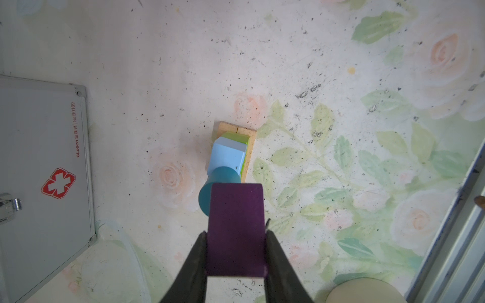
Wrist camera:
Between the purple block and the teal cylinder, the one that lies farther from the camera is the teal cylinder.
The purple block measures 2.9 cm across.
